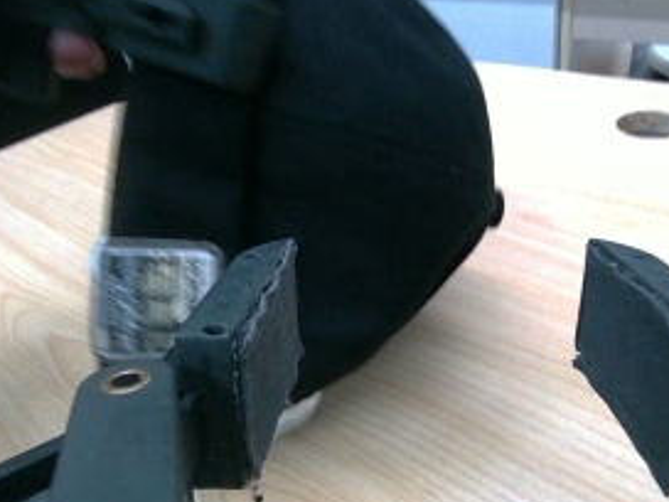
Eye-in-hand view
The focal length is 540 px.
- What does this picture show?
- A close view past a gripper's dark jaws shows a black cap above a light wood-grain tabletop, with a second dark gripper-like part at the upper left.
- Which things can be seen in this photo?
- A black cap, a clear patterned item, dark gripper jaws and a light wooden table.
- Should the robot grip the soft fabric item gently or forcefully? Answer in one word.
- Gently
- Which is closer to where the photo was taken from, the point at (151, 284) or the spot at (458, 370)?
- The point at (151, 284)
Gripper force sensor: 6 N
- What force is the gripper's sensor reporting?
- 6 N
